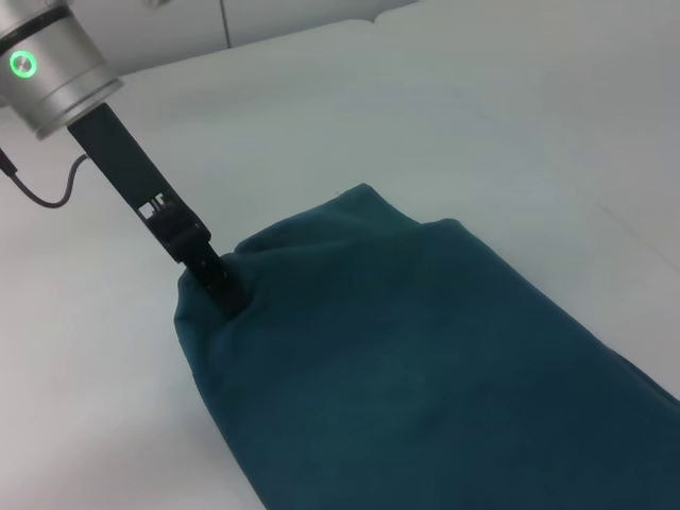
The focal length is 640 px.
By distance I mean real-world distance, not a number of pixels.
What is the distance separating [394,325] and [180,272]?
17.5cm

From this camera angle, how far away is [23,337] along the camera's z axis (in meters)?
0.452

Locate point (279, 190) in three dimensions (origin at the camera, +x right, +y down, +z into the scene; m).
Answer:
(-0.057, -0.056, 0.551)

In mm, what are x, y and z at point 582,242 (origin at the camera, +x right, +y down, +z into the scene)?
(173, -10, 475)

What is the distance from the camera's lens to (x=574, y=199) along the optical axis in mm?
512

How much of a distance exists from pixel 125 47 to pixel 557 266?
53.2 cm

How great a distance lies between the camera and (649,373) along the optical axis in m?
0.390

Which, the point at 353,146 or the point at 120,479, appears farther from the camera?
the point at 353,146

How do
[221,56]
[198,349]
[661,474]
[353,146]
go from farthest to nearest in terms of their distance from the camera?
[221,56] → [353,146] → [198,349] → [661,474]

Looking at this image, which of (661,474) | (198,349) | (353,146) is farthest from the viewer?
(353,146)

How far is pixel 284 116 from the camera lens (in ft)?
2.096

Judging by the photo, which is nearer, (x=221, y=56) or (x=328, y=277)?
(x=328, y=277)

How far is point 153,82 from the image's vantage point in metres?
0.704

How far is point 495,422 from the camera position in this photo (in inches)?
14.63

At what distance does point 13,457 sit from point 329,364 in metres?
0.195

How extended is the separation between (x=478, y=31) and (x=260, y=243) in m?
0.417

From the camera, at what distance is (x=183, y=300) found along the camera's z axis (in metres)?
0.453

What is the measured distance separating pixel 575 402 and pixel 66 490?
11.66 inches

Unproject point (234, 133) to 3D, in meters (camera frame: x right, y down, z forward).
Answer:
(-0.108, -0.119, 0.622)

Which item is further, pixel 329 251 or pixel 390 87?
pixel 390 87

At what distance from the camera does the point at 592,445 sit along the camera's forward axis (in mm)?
358

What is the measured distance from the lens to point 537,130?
59.2 centimetres

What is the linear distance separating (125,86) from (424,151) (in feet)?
1.125
